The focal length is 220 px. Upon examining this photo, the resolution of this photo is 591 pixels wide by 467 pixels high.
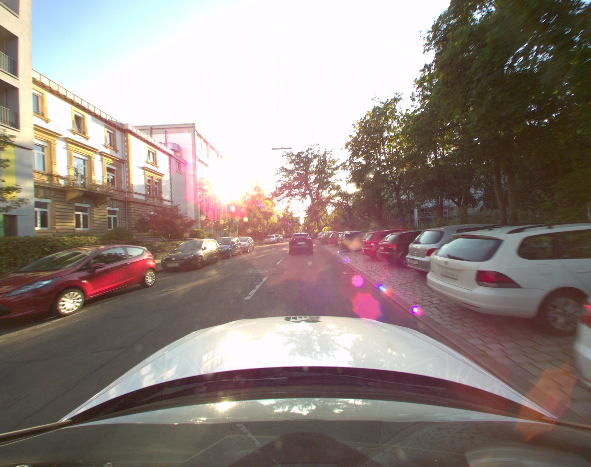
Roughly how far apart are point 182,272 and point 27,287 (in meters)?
5.25

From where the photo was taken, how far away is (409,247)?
273 inches

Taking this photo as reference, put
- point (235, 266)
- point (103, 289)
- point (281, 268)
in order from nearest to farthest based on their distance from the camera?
point (103, 289) < point (281, 268) < point (235, 266)

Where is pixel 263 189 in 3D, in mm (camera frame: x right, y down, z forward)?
(-7838, -9098, 47952)

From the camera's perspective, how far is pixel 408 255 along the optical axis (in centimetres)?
677

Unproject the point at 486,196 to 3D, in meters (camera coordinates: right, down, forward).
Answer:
(18.90, -3.56, 22.35)

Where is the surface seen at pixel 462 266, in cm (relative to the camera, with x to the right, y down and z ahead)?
(257, 53, 349)

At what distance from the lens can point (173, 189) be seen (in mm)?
28822

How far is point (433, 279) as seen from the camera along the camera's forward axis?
4.10m

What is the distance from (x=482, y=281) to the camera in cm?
323

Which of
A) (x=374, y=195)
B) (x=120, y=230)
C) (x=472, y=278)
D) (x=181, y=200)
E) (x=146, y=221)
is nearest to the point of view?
(x=472, y=278)

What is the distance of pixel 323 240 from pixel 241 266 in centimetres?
2046

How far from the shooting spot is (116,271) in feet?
19.8

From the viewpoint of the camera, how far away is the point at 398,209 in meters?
18.1

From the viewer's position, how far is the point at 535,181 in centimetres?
1404

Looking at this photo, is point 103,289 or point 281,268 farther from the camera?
point 281,268

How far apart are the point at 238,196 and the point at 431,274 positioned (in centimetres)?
4266

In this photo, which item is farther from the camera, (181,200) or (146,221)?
(181,200)

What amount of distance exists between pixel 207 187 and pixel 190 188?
13.1ft

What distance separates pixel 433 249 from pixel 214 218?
38.9 meters

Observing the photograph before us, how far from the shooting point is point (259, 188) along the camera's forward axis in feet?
142

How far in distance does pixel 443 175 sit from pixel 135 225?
24.2m

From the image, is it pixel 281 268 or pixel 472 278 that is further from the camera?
pixel 281 268
